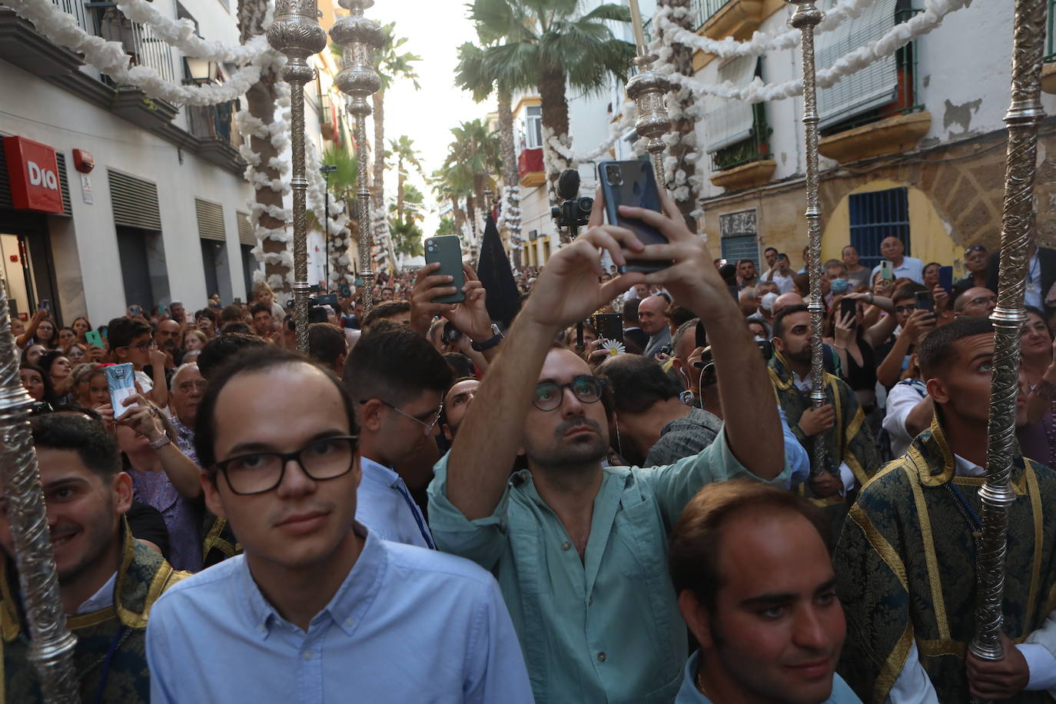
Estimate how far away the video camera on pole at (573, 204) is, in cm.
309.1
